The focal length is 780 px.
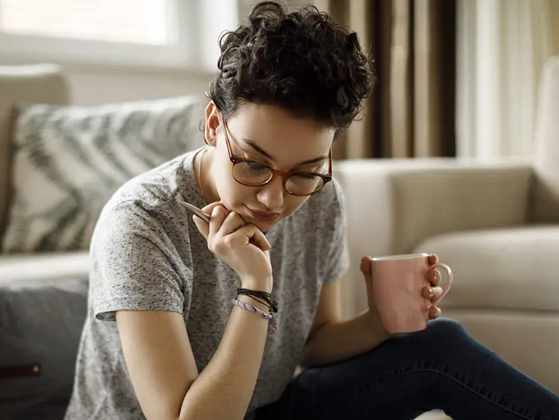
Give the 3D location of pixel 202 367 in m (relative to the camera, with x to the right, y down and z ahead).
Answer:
(-0.12, 0.24, 1.20)

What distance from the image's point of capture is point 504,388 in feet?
3.91

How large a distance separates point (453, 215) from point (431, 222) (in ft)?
0.33

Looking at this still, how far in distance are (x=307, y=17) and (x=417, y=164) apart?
1.39m

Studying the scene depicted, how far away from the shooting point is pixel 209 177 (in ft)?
3.78

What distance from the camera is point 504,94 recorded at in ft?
11.4

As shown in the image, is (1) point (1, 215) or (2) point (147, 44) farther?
(2) point (147, 44)

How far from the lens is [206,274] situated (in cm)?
118

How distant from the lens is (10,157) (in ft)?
7.04

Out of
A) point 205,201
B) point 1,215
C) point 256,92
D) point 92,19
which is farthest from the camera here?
point 92,19

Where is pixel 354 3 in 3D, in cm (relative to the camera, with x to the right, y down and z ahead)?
(31, -85, 321)

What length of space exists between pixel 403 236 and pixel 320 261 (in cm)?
92

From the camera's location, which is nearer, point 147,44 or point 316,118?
point 316,118

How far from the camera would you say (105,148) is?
2.14 meters

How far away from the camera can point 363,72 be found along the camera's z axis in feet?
3.39

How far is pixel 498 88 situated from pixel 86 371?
271 centimetres

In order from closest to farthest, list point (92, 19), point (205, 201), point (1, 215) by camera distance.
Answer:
1. point (205, 201)
2. point (1, 215)
3. point (92, 19)

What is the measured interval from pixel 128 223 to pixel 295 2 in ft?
8.03

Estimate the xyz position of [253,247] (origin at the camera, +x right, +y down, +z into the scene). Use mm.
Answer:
(-35, 50, 1038)

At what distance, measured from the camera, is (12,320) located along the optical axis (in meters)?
1.48

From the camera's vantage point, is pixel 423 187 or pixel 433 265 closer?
pixel 433 265

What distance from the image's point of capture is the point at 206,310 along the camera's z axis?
46.6 inches

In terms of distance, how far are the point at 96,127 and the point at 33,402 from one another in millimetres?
905
